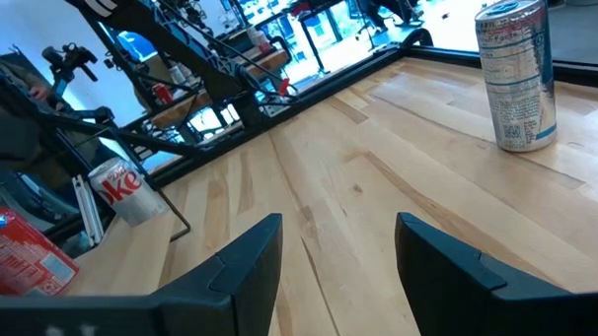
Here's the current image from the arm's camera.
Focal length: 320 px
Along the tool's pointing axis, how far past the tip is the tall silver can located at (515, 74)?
8 inches
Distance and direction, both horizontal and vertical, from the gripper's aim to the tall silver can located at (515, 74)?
Right 6 inches, then up 2 inches
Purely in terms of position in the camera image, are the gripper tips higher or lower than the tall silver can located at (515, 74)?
Lower
